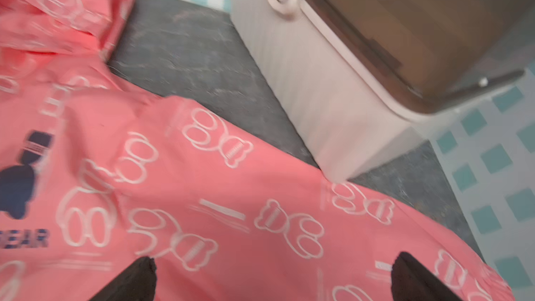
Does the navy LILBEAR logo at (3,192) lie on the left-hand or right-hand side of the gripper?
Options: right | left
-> left
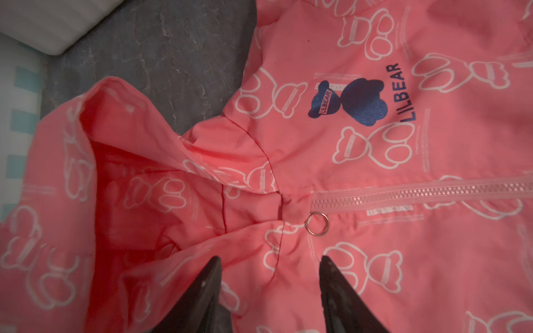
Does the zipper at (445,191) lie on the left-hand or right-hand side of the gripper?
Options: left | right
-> right
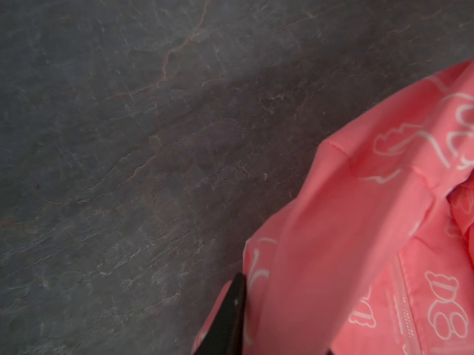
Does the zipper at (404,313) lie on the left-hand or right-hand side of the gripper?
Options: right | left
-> right
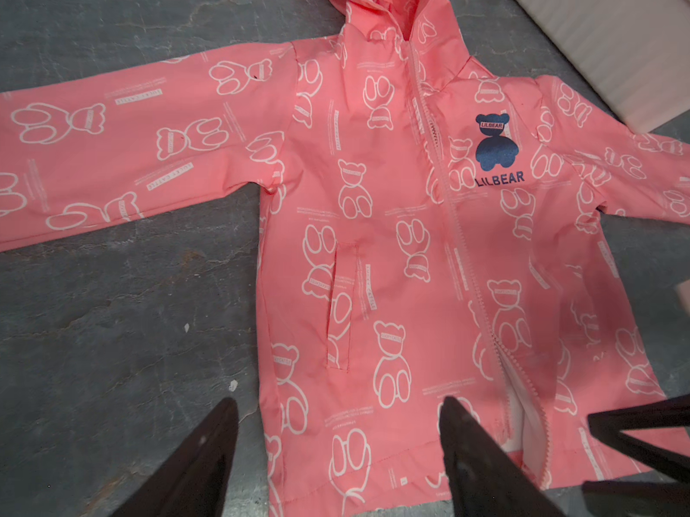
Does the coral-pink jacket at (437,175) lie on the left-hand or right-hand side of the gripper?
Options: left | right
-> right
